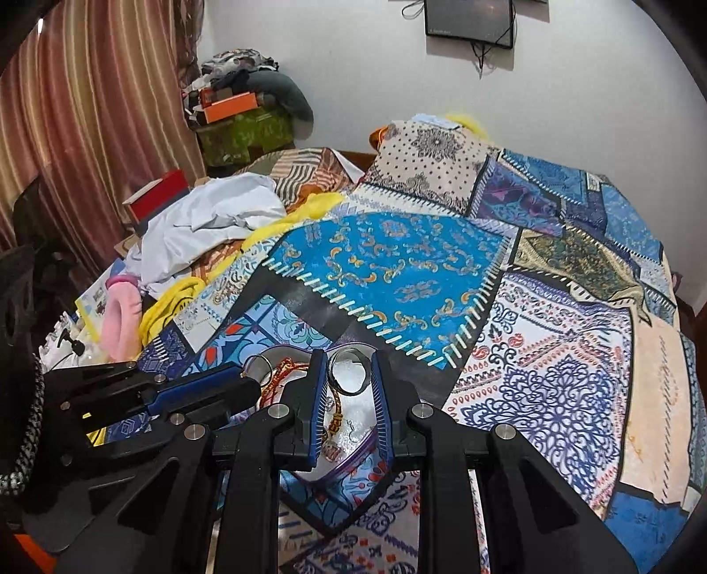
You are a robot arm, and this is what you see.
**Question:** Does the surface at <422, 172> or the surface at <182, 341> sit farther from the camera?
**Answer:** The surface at <422, 172> is the more distant one.

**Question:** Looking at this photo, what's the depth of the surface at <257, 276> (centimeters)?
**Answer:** Estimated at 27.8 cm.

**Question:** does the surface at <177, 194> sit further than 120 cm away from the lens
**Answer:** No.

